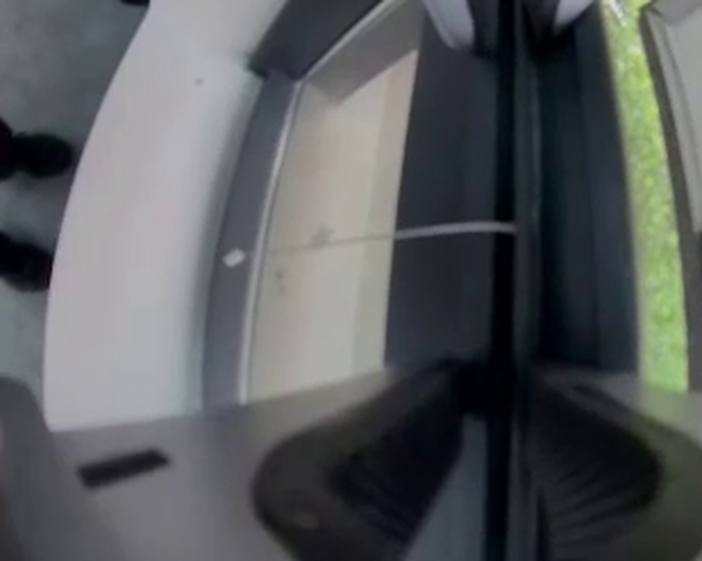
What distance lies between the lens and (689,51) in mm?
223

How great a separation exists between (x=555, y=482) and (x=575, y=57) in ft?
0.485

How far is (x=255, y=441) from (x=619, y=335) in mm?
102

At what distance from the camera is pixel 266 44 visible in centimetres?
63.9

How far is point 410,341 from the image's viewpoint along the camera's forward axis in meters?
0.166

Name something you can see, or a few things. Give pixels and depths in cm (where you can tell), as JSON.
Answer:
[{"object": "bar", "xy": [503, 262], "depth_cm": 11.4}, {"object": "thin cord", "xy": [441, 230]}]

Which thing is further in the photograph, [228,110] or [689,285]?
[228,110]

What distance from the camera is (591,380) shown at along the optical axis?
0.080 metres

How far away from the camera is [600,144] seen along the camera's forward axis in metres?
0.088

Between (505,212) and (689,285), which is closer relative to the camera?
(505,212)

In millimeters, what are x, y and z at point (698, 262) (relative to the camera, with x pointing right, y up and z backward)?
(338, -3, -229)

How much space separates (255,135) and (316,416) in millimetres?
736

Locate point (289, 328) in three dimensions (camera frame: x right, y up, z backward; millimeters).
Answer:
(-126, -98, -757)

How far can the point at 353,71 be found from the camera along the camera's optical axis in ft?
2.122

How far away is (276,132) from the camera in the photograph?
0.728m

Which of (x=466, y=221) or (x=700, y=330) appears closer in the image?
(x=466, y=221)

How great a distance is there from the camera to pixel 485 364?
11.7cm

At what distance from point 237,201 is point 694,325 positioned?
2.475 ft
